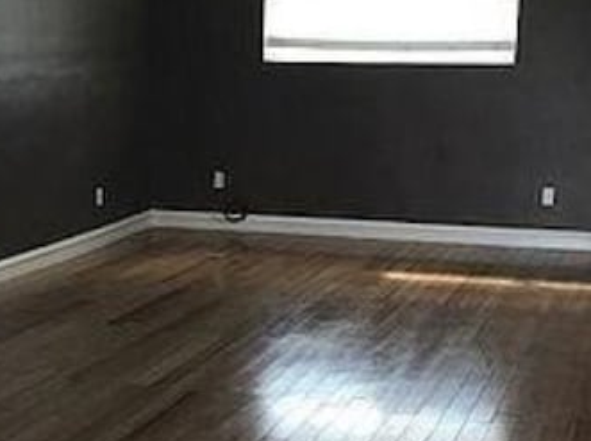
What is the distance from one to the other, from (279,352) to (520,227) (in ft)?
11.2

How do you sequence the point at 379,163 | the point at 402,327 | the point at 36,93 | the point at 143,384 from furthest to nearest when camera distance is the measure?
the point at 379,163 > the point at 36,93 > the point at 402,327 > the point at 143,384

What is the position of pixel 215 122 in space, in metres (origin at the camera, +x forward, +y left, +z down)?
(9.02, 0.60, -0.74)

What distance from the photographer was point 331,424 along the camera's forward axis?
177 inches

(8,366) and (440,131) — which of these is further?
(440,131)

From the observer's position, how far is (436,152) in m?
8.60

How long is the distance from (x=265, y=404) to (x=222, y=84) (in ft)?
15.1

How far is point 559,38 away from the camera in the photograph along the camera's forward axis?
824 cm

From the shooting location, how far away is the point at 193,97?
9045 mm

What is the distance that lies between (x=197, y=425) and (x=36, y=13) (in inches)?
146

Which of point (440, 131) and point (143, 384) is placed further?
point (440, 131)

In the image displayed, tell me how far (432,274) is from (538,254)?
1053 millimetres

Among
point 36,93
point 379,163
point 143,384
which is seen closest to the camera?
point 143,384

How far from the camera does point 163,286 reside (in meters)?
6.97

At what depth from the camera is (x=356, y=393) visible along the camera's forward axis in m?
4.90

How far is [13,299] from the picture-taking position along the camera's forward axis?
656 centimetres

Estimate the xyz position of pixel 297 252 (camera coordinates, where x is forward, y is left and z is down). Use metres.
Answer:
(8.13, -0.01, 0.22)

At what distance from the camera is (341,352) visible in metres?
5.55

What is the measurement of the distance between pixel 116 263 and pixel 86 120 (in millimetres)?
1062

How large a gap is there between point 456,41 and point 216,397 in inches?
174

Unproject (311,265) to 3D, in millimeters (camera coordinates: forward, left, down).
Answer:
(7710, -102, 287)

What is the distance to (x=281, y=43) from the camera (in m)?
8.87

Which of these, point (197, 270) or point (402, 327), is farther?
point (197, 270)
